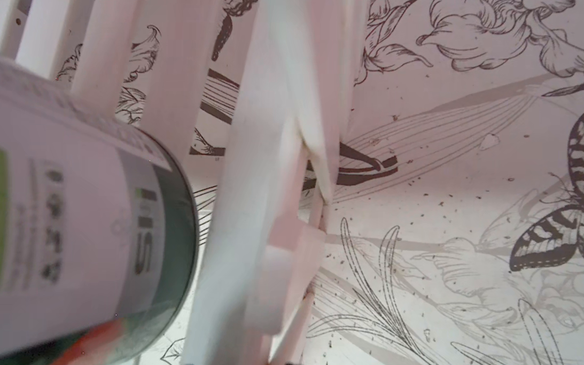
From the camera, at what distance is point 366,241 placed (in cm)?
22.9

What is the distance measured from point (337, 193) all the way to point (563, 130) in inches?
4.97

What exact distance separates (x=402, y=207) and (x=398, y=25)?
110 millimetres

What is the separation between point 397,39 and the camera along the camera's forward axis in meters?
0.24

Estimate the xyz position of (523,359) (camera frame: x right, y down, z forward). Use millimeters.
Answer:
(120, 88, 210)

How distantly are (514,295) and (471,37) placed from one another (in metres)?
0.14

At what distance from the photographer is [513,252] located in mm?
218

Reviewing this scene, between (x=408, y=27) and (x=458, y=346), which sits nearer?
(x=458, y=346)

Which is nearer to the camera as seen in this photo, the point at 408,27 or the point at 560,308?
the point at 560,308

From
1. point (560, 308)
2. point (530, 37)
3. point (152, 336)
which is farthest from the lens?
point (530, 37)

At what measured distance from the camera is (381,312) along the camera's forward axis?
0.22 meters

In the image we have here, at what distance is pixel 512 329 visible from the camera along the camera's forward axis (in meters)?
0.21

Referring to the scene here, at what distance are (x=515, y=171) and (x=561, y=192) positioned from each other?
0.02 meters

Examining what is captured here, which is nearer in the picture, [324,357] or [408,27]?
[324,357]

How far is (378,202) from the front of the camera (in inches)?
9.11

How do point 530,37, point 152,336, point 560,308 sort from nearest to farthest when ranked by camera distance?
point 152,336 → point 560,308 → point 530,37

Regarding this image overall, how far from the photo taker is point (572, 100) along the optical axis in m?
0.23

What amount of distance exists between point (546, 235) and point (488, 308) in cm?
4.8

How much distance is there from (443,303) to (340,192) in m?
0.08

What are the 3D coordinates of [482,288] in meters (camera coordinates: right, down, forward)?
(0.103, 0.055, 0.217)

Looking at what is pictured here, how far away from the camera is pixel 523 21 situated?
23.6 cm

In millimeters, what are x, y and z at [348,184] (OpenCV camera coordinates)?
(33, 1, 235)

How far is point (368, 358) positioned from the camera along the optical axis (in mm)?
219
